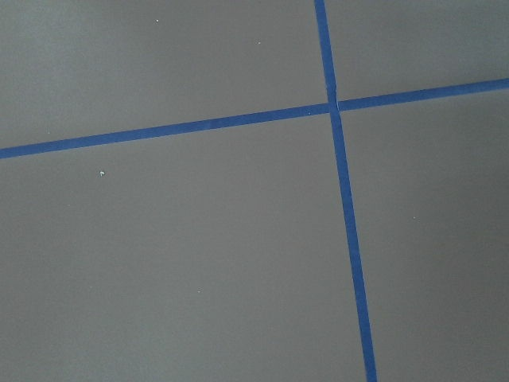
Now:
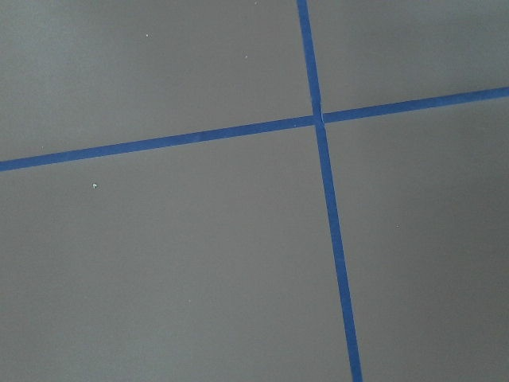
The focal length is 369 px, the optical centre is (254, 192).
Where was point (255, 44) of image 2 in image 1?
[269, 30]
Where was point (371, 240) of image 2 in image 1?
[387, 232]
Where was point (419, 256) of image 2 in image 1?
[437, 249]
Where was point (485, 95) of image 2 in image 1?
[505, 84]
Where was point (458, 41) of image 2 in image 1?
[478, 28]
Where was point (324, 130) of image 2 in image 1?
[339, 118]
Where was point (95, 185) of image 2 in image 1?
[102, 173]
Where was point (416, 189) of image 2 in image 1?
[434, 179]
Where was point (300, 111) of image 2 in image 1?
[314, 98]
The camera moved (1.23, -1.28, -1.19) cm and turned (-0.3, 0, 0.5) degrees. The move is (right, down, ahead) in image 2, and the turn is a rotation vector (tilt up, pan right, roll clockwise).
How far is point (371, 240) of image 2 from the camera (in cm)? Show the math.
Match in image 1: (387, 232)
Lens distortion: small
With the camera's turn undone = (387, 232) rotated by (0.3, 0, -0.5) degrees = (387, 229)
Shift in x = 387 - 371 = 16 px
Pixels from centre = 387 - 254 = 133 px
Depth = (focal length · move right - pixels from centre · move ahead) / shift = (369 · 1.23 - 133 · (-1.19)) / 16 = (453.87 - (-158.27)) / 16 = 612.14 / 16 = 38.3 cm
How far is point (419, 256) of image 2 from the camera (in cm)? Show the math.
Match in image 1: (437, 249)
Lens distortion: small
With the camera's turn undone = (437, 249) rotated by (0.3, 0, -0.5) degrees = (437, 245)
Shift in x = 437 - 419 = 18 px
Pixels from centre = 437 - 254 = 183 px
Depth = (focal length · move right - pixels from centre · move ahead) / shift = (369 · 1.23 - 183 · (-1.19)) / 18 = (453.87 - (-217.77)) / 18 = 671.64 / 18 = 37.3 cm
